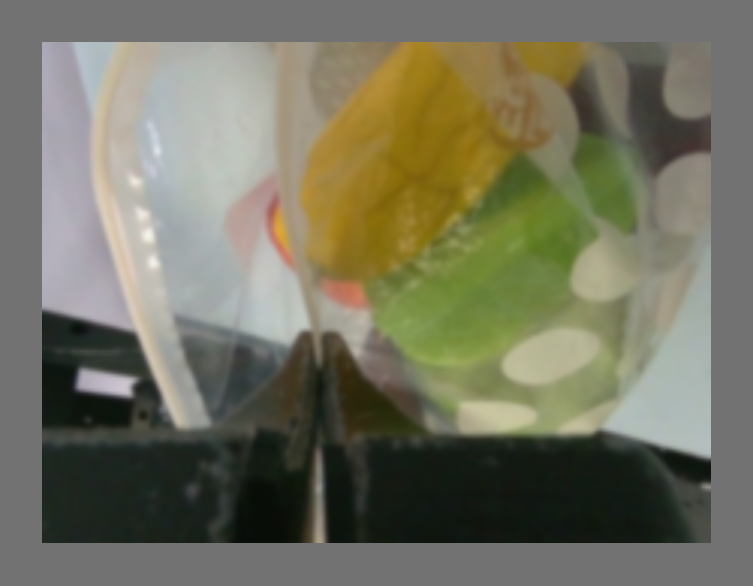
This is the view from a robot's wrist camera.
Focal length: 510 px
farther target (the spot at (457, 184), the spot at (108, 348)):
spot at (108, 348)
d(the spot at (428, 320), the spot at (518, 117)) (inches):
2.6
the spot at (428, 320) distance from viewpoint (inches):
6.4
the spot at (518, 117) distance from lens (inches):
5.9
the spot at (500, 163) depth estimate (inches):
6.0
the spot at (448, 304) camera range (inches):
6.4
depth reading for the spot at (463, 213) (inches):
6.1
